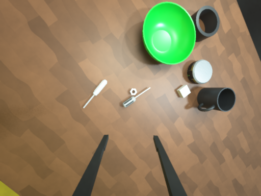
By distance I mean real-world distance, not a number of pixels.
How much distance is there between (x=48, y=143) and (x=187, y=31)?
54.8cm

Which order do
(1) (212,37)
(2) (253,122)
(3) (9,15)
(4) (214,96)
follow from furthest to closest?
(2) (253,122) > (1) (212,37) > (4) (214,96) > (3) (9,15)

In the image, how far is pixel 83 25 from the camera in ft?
1.087

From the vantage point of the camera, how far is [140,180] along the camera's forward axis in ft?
1.369

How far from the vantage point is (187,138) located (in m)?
0.454

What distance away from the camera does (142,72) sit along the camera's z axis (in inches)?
15.21

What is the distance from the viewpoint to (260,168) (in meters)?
0.580

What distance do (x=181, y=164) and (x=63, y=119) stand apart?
460mm

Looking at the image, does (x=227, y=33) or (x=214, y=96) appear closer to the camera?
(x=214, y=96)

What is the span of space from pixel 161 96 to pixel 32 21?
0.427 meters

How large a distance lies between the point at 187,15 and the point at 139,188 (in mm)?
601

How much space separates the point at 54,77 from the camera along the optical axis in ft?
1.062

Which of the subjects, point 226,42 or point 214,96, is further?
point 226,42

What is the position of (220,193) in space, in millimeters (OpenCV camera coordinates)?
(405, 430, 523)

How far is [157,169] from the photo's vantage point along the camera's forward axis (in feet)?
1.412

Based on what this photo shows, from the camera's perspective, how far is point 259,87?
53.2cm

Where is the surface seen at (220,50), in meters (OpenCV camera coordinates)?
(0.358, -0.190, 0.460)
